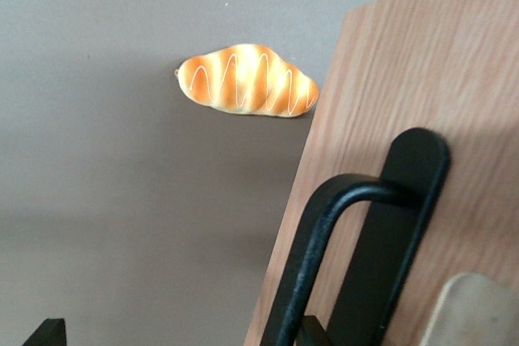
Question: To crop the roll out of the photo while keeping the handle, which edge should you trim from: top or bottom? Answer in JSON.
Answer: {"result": "top"}

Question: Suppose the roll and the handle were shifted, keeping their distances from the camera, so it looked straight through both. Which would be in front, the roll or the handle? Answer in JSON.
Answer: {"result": "the handle"}

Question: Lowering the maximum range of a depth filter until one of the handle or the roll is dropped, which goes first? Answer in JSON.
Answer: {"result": "the roll"}

